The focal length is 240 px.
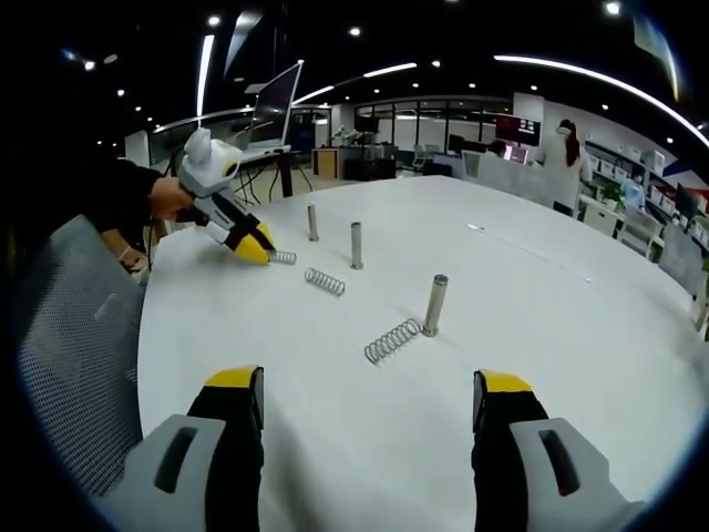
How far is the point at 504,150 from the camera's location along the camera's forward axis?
2392mm

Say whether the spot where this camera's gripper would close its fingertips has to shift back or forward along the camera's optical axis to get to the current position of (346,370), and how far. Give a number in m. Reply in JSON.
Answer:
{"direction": "forward", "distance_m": 0.044}

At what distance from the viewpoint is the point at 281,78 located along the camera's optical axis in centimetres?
47.2

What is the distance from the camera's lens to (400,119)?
17.488 ft

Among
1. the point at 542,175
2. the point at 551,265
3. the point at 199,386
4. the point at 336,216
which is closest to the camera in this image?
the point at 199,386

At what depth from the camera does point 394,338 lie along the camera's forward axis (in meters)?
0.20

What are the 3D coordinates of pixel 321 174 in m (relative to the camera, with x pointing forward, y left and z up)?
(5.031, 0.973, 2.227)

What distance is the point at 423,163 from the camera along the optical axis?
15.411 feet

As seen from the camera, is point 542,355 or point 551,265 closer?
point 542,355

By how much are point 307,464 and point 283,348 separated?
4.06 inches

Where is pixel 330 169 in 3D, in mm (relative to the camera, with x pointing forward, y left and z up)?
(4838, 741, 2271)

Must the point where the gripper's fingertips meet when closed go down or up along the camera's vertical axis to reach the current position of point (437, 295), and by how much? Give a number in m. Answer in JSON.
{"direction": "up", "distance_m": 0.042}

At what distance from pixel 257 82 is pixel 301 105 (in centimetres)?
148.4

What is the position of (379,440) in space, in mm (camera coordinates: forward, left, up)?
(120, -10, -107)

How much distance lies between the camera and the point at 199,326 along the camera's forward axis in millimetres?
199

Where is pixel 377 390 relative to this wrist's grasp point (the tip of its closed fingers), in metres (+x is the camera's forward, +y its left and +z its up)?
(0.029, -0.005, -0.025)

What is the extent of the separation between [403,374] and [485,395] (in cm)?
10.2

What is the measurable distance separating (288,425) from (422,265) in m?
0.25

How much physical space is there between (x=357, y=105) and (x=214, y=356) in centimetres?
711.1

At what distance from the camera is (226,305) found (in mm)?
230

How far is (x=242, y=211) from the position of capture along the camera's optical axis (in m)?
0.30

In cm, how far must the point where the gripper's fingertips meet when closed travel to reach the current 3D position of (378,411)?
3.7

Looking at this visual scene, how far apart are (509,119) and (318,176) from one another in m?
4.12

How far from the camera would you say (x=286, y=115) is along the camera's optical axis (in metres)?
0.46

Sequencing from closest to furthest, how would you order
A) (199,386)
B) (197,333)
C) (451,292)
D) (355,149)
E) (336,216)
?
(199,386) < (197,333) < (451,292) < (336,216) < (355,149)

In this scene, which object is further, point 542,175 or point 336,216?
point 542,175

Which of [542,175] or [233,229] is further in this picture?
[542,175]
